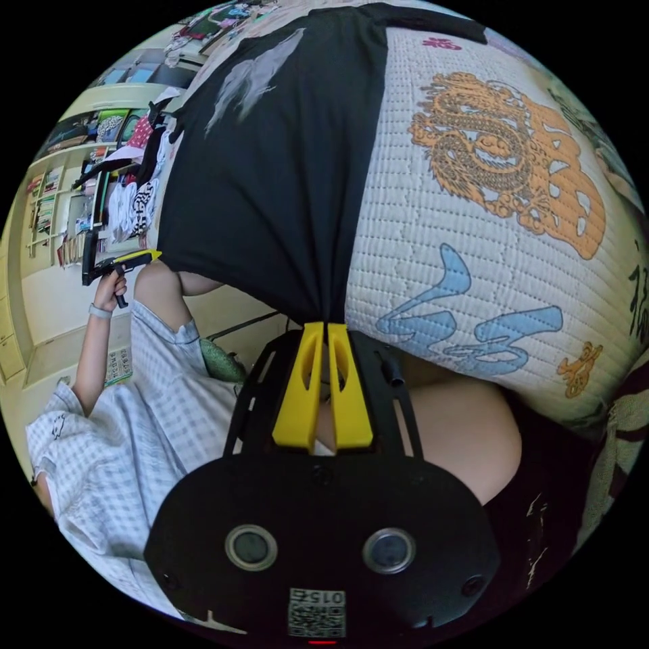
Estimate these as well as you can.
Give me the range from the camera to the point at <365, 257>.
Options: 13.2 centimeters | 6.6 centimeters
13.2 centimeters
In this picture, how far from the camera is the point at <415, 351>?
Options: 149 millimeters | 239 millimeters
149 millimeters
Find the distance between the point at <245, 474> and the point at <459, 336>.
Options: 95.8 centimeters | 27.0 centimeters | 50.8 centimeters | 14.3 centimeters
14.3 centimeters
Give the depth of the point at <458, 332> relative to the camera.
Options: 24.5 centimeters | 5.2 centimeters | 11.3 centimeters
11.3 centimeters
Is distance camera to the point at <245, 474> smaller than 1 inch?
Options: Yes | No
No
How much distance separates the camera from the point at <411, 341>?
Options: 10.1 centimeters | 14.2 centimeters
14.2 centimeters
